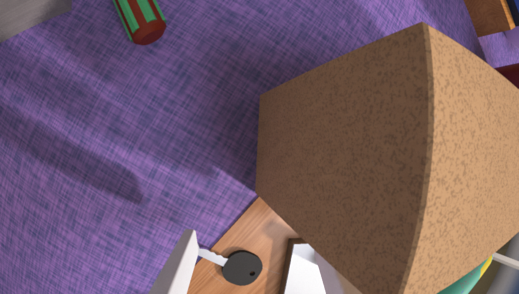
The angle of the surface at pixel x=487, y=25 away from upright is 0 deg.
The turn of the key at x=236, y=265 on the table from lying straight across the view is 33 deg.
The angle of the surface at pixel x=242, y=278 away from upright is 90 deg.
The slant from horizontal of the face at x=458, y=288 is 29 deg.
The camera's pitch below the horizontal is 74 deg.
